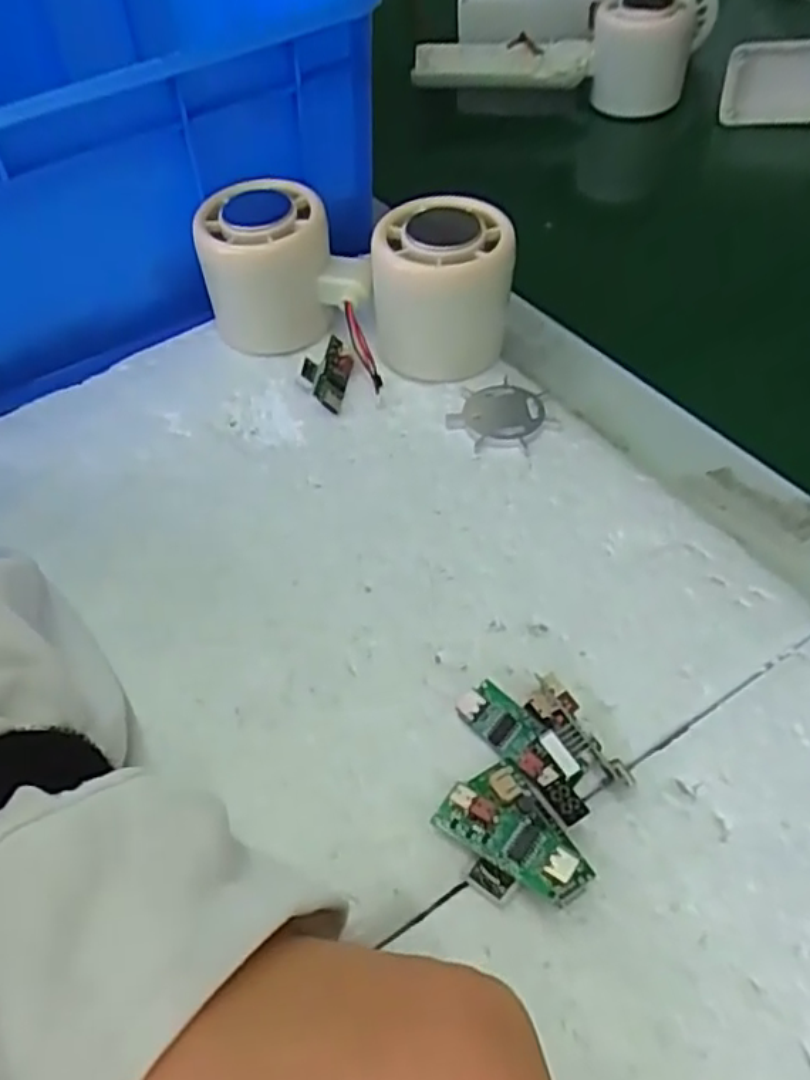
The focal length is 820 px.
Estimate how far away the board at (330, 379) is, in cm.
34.4
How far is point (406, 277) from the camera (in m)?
0.320
